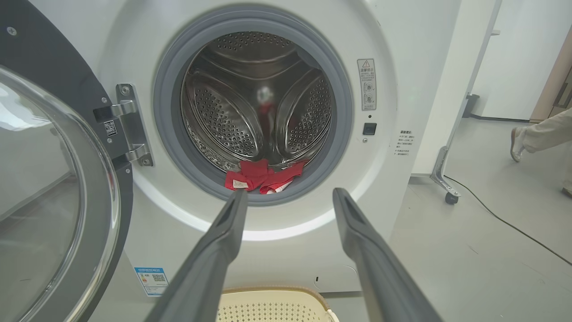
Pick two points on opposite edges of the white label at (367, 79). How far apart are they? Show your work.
True span ~ 7.5 cm
Edges: (365, 59), (370, 110)
Apparent span = sqrt((370 - 365)**2 + (110 - 59)**2) = 51 px
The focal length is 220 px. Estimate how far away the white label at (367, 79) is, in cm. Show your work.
Depth = focal length * true span / apparent span = 220 * 7.5 / 51 = 32.4 cm
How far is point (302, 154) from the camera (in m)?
0.412
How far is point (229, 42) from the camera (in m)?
0.353
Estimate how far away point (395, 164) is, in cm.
37.9
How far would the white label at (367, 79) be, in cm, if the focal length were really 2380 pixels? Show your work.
Depth = focal length * true span / apparent span = 2380 * 7.5 / 51 = 350.0 cm
